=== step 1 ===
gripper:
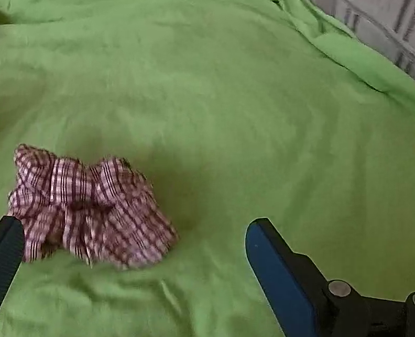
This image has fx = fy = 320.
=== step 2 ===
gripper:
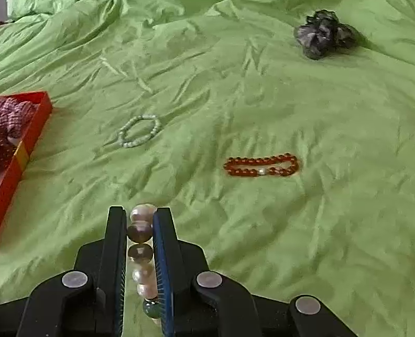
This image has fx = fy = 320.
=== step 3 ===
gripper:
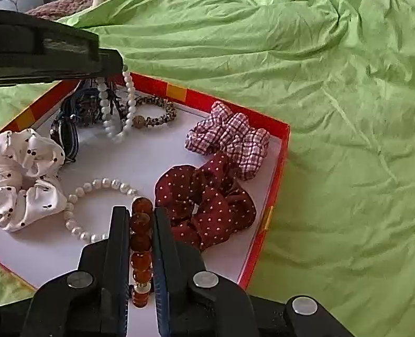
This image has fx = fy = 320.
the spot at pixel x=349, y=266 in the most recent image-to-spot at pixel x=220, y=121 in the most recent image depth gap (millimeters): 61
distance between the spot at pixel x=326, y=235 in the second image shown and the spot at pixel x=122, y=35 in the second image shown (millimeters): 534
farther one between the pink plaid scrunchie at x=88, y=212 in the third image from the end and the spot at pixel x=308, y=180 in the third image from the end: spot at pixel x=308, y=180 in the third image from the end
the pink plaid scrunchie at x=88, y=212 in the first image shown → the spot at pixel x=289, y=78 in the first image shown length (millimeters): 185
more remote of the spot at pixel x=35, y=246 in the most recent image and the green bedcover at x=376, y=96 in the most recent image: green bedcover at x=376, y=96 in the most recent image
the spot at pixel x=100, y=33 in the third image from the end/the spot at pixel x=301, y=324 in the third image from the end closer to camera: spot at pixel x=301, y=324 in the third image from the end
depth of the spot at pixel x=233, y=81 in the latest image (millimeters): 439
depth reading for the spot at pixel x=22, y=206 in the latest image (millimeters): 229
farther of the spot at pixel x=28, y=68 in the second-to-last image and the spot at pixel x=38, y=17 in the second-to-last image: spot at pixel x=38, y=17 in the second-to-last image
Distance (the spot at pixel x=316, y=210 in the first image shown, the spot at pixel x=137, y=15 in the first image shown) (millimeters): 247
